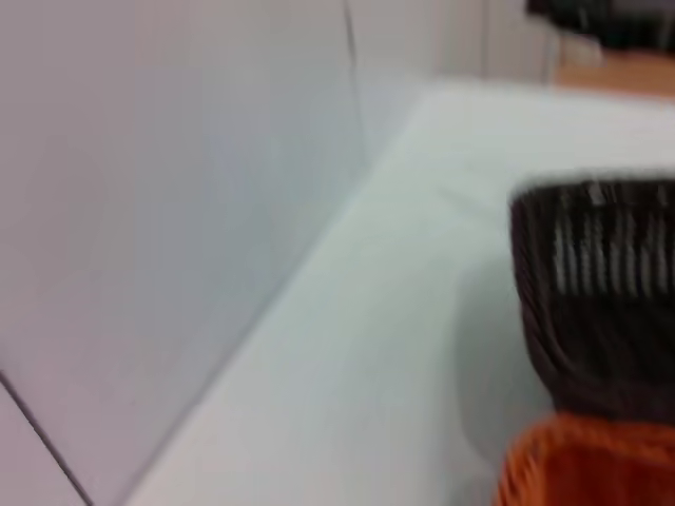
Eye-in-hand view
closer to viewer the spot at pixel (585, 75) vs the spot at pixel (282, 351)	the spot at pixel (282, 351)
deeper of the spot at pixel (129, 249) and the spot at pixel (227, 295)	the spot at pixel (227, 295)
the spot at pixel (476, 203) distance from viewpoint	70.7 centimeters
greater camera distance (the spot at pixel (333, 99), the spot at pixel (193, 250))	the spot at pixel (333, 99)
